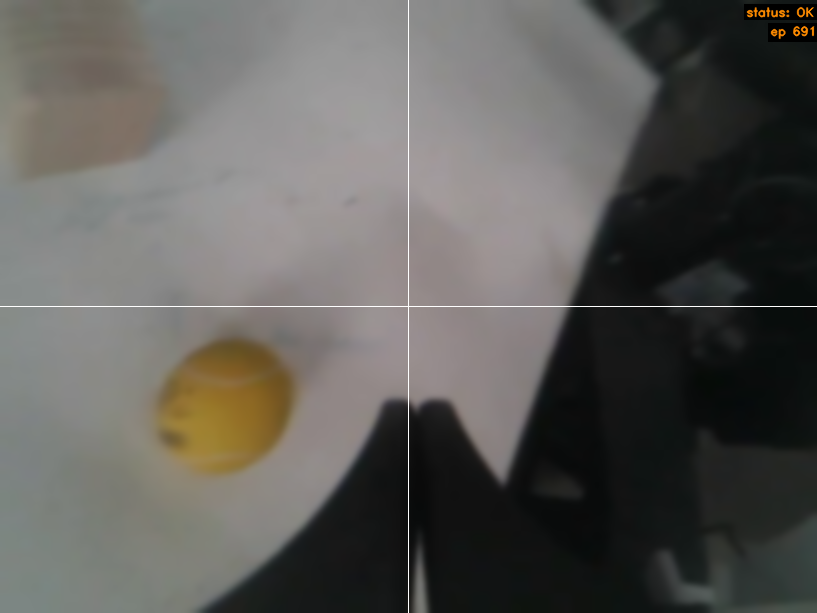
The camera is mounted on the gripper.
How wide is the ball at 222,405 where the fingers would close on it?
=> 2.5 in
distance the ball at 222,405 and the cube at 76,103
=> 6.0 in
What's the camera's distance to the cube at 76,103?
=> 11.4 in
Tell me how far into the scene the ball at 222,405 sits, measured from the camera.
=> 10.5 in
